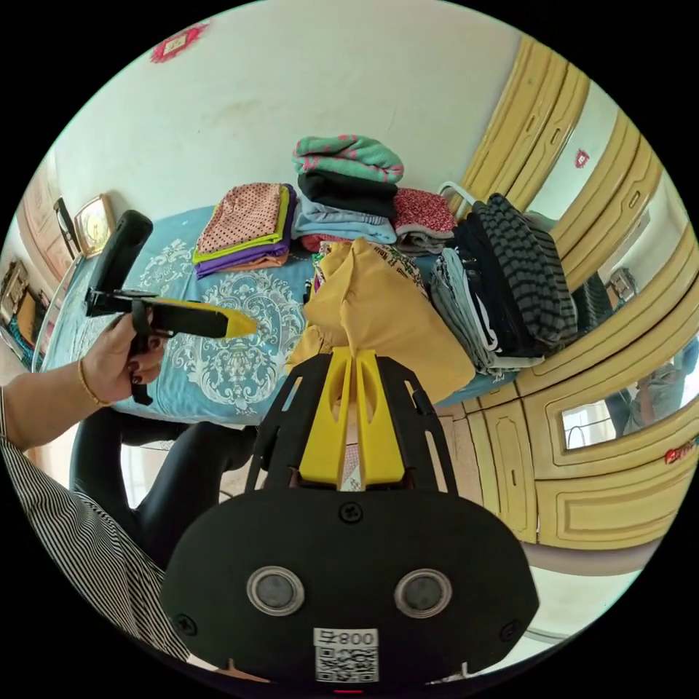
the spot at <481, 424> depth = 99 cm
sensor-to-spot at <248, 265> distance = 61 cm
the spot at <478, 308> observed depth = 47 cm
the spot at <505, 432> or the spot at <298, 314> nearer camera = the spot at <298, 314>
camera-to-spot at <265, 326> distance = 55 cm
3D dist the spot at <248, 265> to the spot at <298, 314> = 27 cm
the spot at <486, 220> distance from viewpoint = 40 cm
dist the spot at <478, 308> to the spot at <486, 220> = 24 cm
